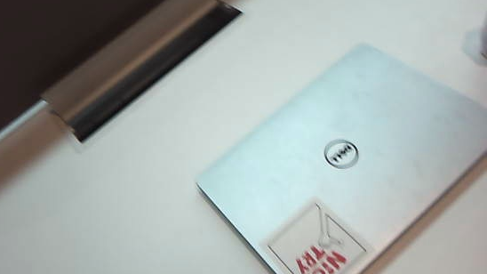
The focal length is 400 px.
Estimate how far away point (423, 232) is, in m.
0.450
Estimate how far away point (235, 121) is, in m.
0.610
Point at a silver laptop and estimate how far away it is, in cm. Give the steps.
Location: (323, 185)
Edges: (253, 248), (437, 83)
Span in pixels = √((437 − 253)² + (248 − 83)²) = 247 px
Actual span ≈ 31.9 cm
Distance from the camera = focal length × actual span ÷ span in pixels = 400 × 31.9 ÷ 247 = 51.7 cm
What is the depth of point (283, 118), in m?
0.563
